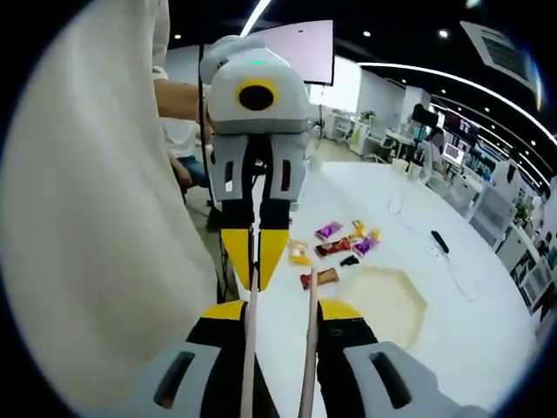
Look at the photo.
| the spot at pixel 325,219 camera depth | 54.2 cm |
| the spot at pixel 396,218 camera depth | 58.8 cm |
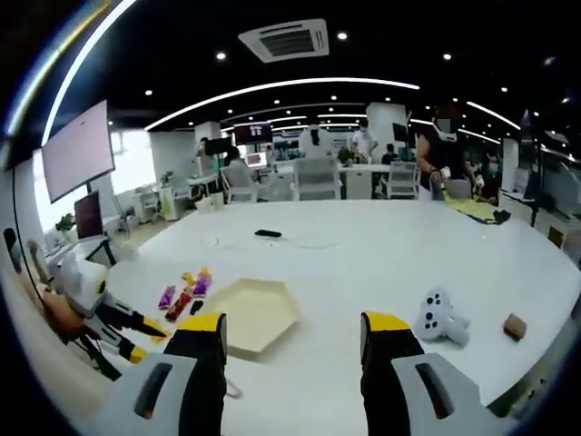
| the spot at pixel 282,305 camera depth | 40.1 cm |
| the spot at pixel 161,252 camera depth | 68.1 cm |
